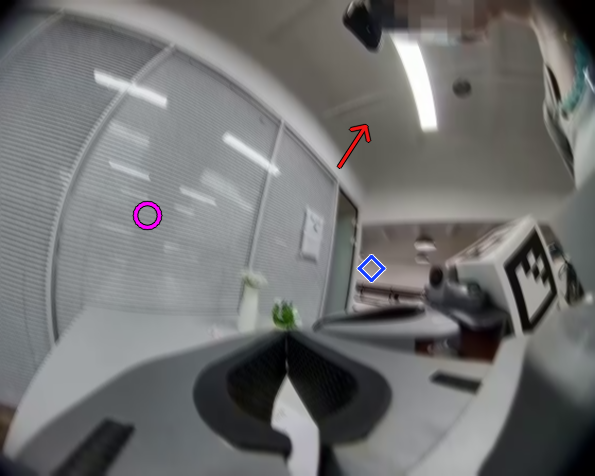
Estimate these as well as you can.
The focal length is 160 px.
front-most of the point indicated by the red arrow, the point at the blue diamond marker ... The point indicated by the red arrow
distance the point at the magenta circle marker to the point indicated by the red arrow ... 10.5 ft
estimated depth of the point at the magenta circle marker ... 2.0 ft
